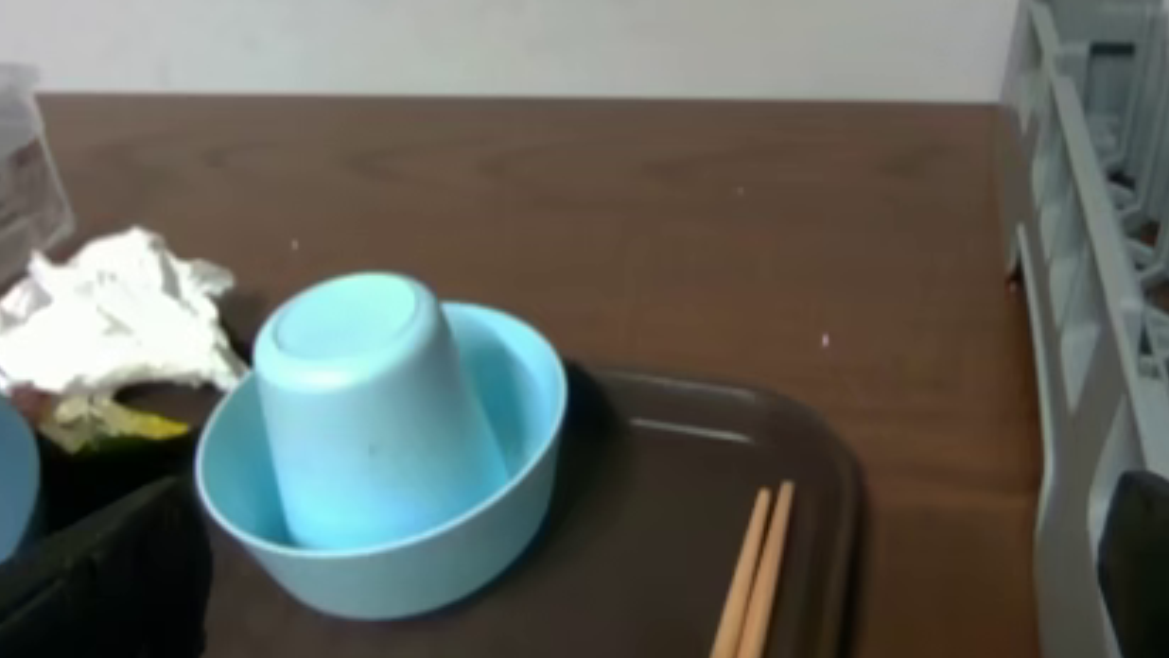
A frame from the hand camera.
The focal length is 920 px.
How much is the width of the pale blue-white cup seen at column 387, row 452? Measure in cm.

6.0 cm

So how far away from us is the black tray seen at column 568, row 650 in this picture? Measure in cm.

27.4 cm

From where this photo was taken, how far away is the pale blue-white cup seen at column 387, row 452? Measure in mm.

267 mm

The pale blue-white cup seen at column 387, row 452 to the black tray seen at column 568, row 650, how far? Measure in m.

0.081 m

